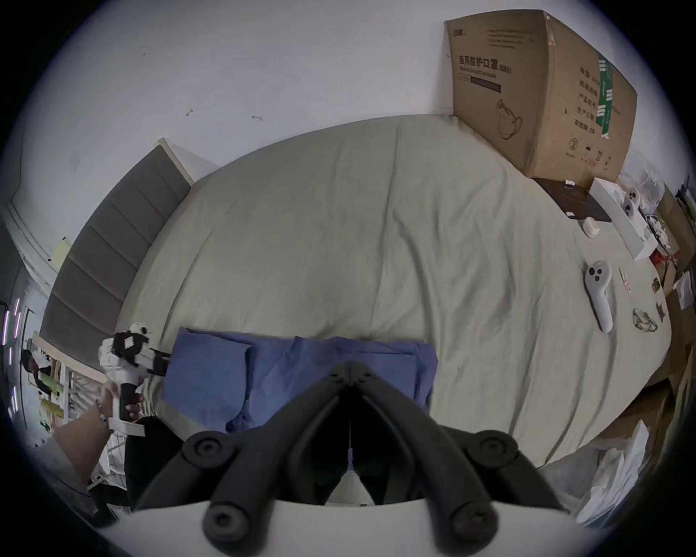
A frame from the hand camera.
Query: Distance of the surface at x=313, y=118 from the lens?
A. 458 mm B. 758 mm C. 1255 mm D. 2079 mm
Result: B.
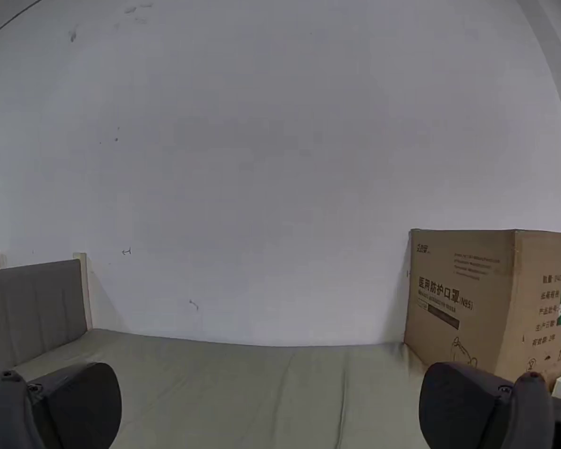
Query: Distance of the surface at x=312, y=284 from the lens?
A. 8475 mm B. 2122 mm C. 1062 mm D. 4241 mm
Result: C.
